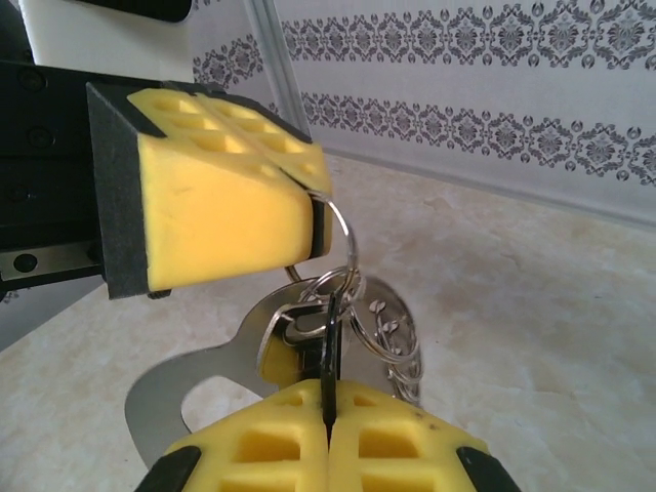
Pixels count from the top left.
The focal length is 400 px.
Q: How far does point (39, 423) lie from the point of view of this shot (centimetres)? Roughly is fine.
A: 47
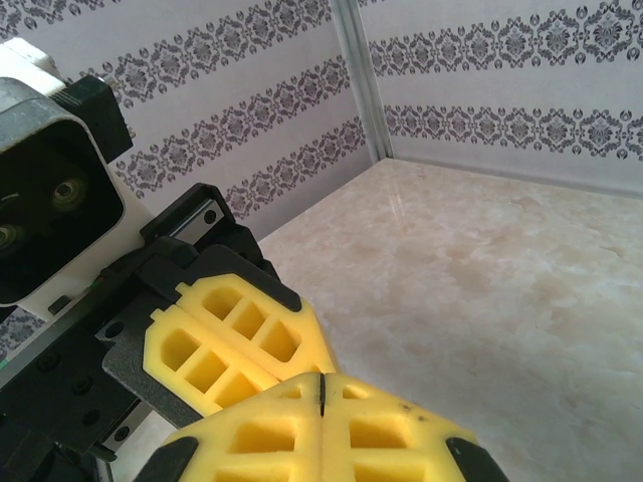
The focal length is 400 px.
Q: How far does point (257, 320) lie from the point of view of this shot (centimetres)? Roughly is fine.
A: 13
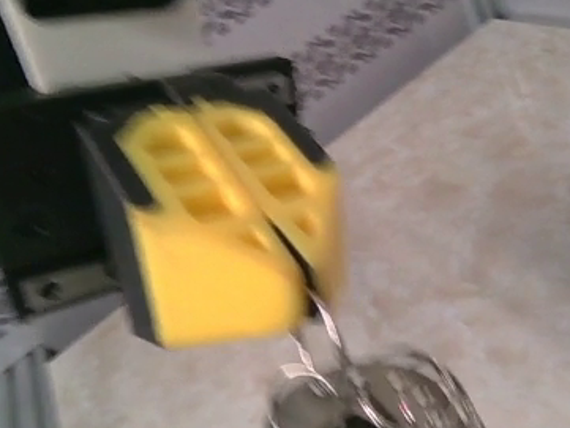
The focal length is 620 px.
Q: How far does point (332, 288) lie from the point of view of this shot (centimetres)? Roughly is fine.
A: 14
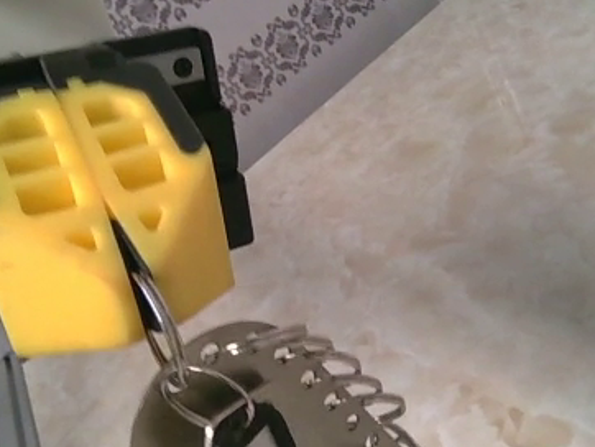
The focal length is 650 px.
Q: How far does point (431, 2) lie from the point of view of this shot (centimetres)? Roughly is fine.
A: 90
